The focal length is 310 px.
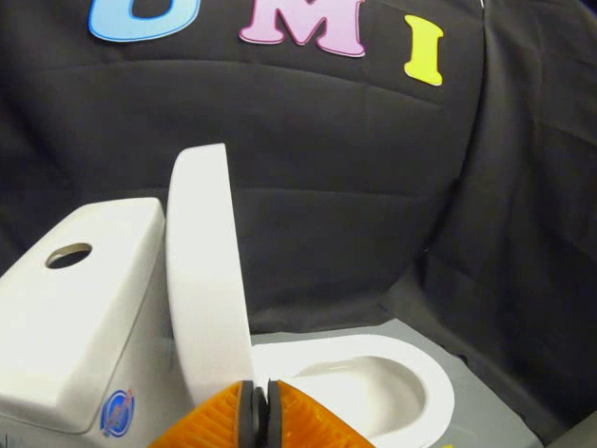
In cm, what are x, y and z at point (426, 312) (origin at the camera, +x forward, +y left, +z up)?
(125.4, -58.0, -43.0)

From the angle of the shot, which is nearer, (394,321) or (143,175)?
(143,175)

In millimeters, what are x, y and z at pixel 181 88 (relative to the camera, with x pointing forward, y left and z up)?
(682, 281, 402)

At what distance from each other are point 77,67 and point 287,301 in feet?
3.64

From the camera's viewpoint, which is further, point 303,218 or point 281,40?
point 303,218

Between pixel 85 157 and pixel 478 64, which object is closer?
pixel 85 157

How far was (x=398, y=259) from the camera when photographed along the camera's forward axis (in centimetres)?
119.1

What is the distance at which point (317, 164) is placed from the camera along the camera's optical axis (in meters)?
0.89

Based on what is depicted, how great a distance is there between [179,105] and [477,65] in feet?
3.63

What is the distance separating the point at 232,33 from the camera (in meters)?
0.66

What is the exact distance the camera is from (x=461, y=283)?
1134 mm

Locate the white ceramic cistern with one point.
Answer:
[54,321]

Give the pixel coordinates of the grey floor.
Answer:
(491,435)

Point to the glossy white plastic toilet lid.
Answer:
(206, 273)

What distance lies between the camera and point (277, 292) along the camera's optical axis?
1062mm

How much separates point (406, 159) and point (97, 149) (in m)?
0.93

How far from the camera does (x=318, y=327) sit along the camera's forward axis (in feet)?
3.84

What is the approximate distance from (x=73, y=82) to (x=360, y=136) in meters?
0.83

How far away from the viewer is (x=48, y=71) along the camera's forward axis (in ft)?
1.72

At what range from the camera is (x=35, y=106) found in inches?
21.68

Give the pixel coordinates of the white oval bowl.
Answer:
[377, 387]
